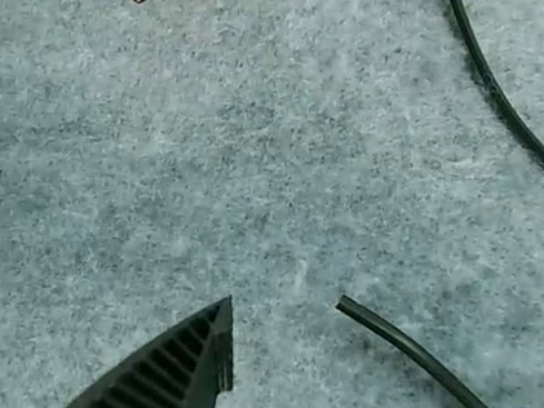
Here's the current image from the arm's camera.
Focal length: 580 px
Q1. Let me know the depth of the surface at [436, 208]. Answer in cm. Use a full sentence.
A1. Along the camera's viewing axis, the surface at [436, 208] is 19.0 cm out.

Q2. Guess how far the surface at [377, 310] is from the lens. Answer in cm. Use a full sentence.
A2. The estimated depth of the surface at [377, 310] from the camera is 18.5 cm.

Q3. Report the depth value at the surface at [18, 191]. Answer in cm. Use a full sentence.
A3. Along the camera's viewing axis, the surface at [18, 191] is 20.4 cm out.

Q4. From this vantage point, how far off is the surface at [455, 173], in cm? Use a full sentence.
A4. The camera's distance to the surface at [455, 173] comes out to 19.2 cm.

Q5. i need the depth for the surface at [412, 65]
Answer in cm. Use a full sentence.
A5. From the look of it, the surface at [412, 65] is 20.0 cm from the camera.

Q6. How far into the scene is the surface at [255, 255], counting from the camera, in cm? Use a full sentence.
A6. The surface at [255, 255] appears at a camera distance of 19.2 cm.

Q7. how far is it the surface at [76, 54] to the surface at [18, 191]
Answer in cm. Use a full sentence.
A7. Measured in 3D, the distance from the surface at [76, 54] to the surface at [18, 191] is 5.3 cm.

